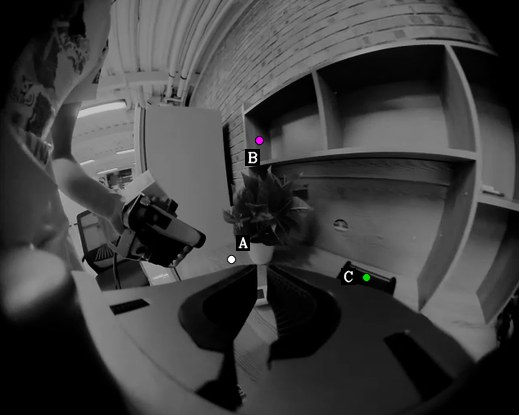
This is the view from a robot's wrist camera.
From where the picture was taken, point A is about 44.8 centimetres away.
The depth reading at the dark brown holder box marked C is 17.2 centimetres.
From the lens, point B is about 49.0 centimetres away.
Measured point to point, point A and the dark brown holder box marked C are 41.7 centimetres apart.
